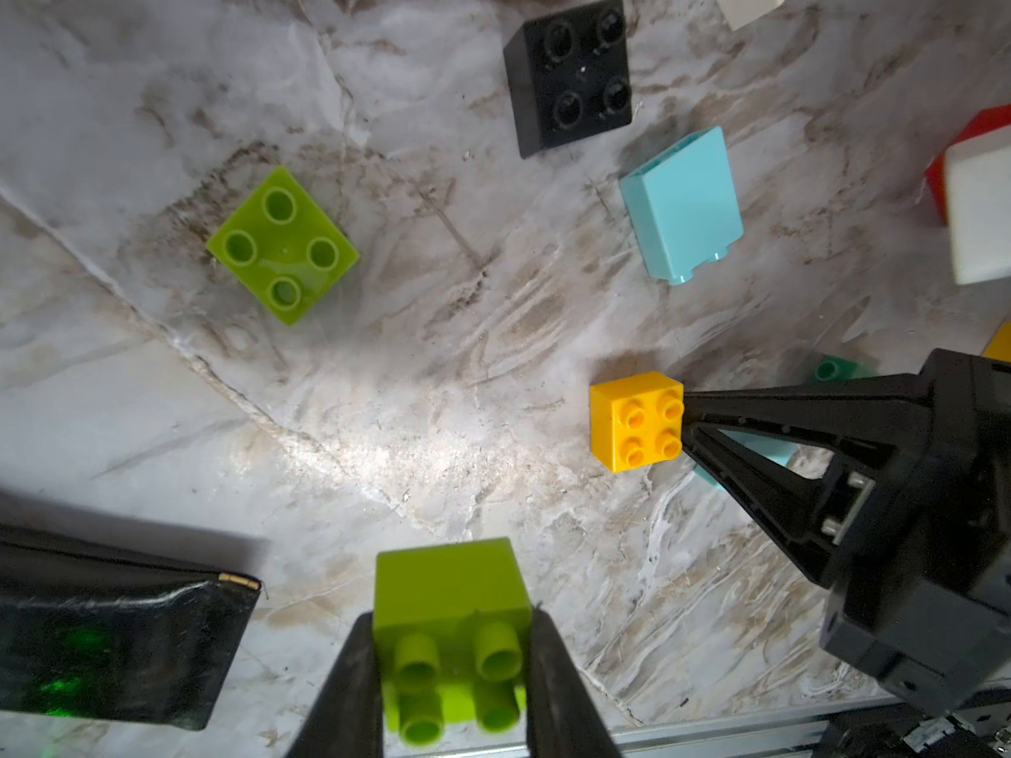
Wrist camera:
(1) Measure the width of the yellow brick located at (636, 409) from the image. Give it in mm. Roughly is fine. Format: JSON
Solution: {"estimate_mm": 36}
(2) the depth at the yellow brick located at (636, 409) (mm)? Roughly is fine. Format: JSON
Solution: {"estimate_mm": 168}
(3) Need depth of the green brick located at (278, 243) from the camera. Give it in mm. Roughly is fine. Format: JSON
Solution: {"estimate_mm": 125}
